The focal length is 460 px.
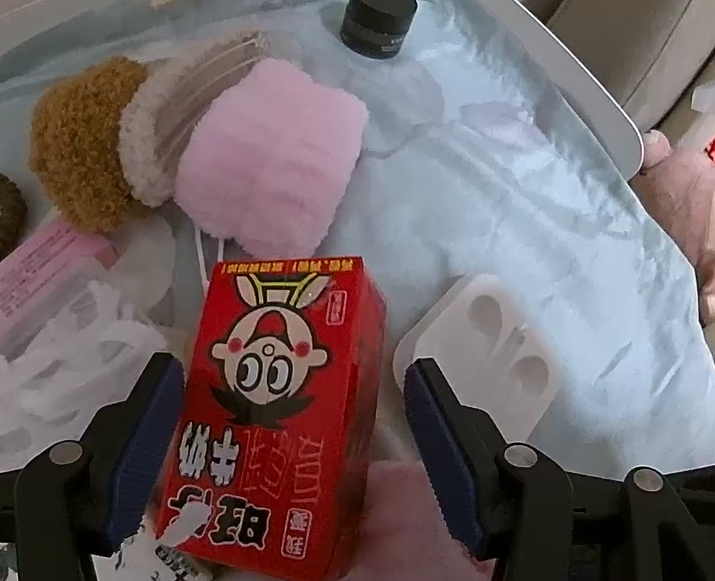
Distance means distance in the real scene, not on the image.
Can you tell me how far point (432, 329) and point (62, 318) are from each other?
0.131 meters

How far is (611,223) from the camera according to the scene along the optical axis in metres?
0.221

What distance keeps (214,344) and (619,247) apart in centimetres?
21.1

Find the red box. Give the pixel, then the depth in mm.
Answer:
(277, 427), 100 mm

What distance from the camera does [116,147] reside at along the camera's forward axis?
0.121m

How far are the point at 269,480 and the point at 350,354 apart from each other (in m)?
0.034

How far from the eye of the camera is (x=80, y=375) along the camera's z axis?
0.431ft

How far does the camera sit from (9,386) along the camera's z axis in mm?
122

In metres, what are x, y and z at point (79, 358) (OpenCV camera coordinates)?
(-0.092, 0.024, 0.133)

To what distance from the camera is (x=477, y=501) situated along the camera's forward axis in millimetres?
69

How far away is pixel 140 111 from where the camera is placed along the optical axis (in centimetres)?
11.8

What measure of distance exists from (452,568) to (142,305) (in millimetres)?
127

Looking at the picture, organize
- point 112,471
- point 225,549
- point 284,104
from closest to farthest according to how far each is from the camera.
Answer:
point 112,471, point 225,549, point 284,104

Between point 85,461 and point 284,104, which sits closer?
point 85,461

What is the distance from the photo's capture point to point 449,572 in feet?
0.330

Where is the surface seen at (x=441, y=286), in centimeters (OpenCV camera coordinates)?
(3.4, -0.2, 18.2)

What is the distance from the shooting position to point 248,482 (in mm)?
97

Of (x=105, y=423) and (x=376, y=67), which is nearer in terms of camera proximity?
(x=105, y=423)
